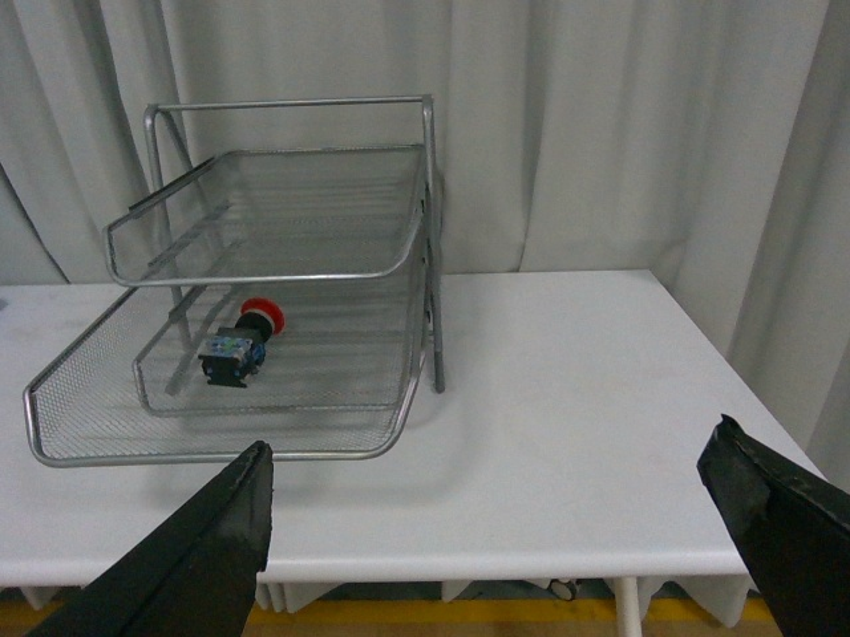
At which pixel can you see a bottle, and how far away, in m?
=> I don't see the bottle anywhere in the frame.
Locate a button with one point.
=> (241, 348)
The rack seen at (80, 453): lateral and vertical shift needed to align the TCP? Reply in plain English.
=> Translate 0.24 m to the left and 0.18 m down.
